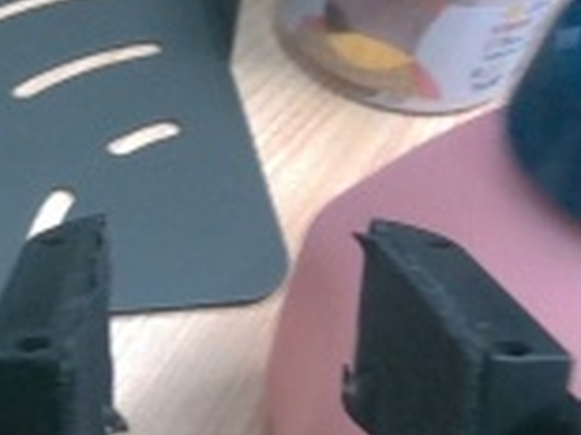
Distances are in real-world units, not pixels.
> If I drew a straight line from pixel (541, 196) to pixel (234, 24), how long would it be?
184 millimetres
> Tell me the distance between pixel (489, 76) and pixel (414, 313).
212 millimetres
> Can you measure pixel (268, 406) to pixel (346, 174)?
93 millimetres
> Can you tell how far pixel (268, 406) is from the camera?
201 millimetres
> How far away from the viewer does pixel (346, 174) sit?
268 millimetres
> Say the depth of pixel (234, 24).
280 millimetres
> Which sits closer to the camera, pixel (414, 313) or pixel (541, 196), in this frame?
pixel (414, 313)
